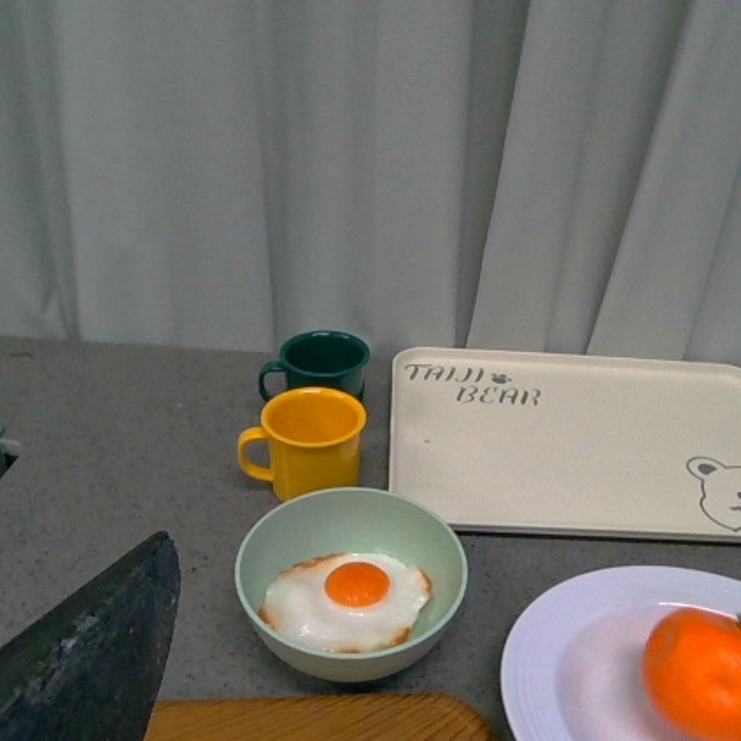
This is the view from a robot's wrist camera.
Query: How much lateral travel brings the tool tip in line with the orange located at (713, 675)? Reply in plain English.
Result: Lining my fingers up with the orange located at (713, 675) takes a sideways move of 14.8 cm to the right.
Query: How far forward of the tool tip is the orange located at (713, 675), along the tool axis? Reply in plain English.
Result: Only counting the approach direction, the orange located at (713, 675) is forward of the fingertip plane by 16.3 cm.
